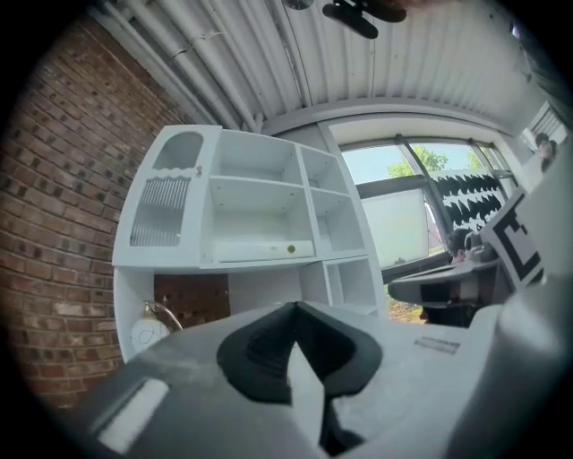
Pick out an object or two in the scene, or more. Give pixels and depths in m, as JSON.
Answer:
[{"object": "shelf", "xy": [254, 206], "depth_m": 0.651}]

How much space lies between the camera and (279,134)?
53.13 inches

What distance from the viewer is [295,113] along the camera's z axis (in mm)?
1201

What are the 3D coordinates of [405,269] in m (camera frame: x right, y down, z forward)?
(0.965, 0.318, 0.904)

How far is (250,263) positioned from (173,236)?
0.240 m

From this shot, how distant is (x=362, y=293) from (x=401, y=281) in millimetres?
587

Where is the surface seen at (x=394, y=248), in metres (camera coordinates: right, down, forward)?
(1.003, 0.167, 1.099)

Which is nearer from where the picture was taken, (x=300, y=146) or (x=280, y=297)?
(x=300, y=146)

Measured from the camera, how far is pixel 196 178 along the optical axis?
1.269 ft

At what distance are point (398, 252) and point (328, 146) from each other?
120.3 centimetres

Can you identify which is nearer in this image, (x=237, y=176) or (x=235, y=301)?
(x=237, y=176)

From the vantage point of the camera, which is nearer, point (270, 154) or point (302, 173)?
point (302, 173)

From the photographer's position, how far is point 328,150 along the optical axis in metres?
1.097

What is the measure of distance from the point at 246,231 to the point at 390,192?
4.541 ft

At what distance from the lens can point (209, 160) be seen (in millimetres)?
430

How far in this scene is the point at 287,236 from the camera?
28.71 inches

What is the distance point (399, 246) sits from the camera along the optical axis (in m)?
1.090

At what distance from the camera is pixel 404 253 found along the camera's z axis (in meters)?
1.066
